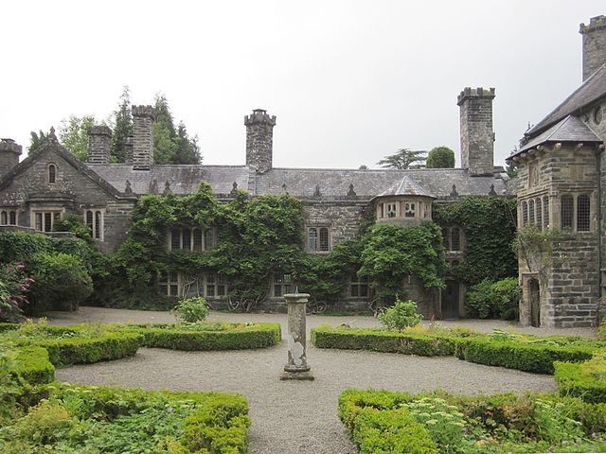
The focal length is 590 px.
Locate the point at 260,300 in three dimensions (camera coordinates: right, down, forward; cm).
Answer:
(-207, 361, 2888)

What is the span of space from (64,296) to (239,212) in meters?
8.98

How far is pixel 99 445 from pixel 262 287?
2219 centimetres

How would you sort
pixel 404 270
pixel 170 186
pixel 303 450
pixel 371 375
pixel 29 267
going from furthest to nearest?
pixel 170 186
pixel 404 270
pixel 29 267
pixel 371 375
pixel 303 450

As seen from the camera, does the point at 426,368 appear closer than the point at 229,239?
Yes

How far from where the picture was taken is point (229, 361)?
14133 millimetres

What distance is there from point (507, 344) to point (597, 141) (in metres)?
10.9

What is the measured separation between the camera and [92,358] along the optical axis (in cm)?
1335

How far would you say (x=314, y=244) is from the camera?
29750mm

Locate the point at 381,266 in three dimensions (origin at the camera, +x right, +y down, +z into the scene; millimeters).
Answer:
(3472, 1747, 26094)

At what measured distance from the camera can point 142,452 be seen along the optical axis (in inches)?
255

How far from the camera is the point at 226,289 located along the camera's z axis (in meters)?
29.1

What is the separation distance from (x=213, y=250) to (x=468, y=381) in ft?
61.1

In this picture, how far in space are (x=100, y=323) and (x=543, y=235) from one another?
15373 mm

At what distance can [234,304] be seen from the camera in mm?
28750

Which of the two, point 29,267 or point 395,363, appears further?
point 29,267

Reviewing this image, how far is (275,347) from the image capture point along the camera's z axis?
16.6 m

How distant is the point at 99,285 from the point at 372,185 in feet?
48.4

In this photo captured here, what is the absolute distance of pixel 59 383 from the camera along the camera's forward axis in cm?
882

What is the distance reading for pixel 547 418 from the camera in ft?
24.1

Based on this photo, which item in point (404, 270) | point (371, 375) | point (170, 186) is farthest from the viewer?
point (170, 186)

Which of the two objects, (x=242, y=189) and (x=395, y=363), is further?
(x=242, y=189)

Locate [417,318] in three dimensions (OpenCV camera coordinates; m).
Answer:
(3.34, 2.67, 17.17)
